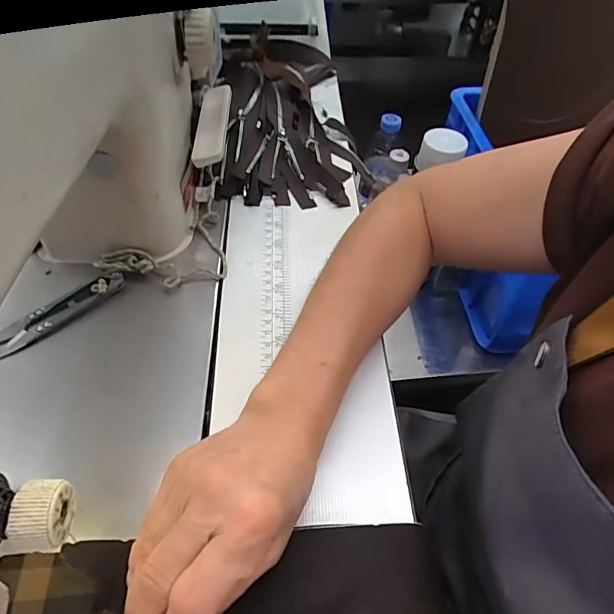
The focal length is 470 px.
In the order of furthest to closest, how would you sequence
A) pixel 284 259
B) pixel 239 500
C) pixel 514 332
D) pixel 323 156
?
pixel 514 332, pixel 323 156, pixel 284 259, pixel 239 500

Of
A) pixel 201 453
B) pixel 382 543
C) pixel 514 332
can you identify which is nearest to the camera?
pixel 201 453

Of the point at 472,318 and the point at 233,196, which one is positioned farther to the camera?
the point at 472,318

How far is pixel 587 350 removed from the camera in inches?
8.87

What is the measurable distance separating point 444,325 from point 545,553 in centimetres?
50.2

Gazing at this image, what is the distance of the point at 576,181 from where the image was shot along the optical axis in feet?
0.831

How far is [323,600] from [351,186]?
1.111 ft

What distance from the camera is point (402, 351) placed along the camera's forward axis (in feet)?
2.098

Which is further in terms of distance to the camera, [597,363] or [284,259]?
[284,259]

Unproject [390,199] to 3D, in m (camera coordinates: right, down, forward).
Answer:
(0.060, -0.078, 0.341)

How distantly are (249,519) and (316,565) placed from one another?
7.3 centimetres

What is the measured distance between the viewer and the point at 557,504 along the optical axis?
0.184 m

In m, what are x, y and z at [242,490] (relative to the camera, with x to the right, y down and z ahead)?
(-0.028, 0.079, 0.203)

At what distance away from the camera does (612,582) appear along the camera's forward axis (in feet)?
0.549

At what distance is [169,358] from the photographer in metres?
0.549

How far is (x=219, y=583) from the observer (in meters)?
0.187

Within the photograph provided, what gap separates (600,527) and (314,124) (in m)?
0.442

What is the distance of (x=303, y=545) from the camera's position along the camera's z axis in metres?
0.246

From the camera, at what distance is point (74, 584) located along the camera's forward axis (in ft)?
0.768

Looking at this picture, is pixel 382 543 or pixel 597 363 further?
pixel 382 543

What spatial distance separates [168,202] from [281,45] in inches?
13.99

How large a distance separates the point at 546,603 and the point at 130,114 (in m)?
0.336

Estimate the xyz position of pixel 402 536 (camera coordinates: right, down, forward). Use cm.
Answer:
(5.3, 12.6, 25.9)
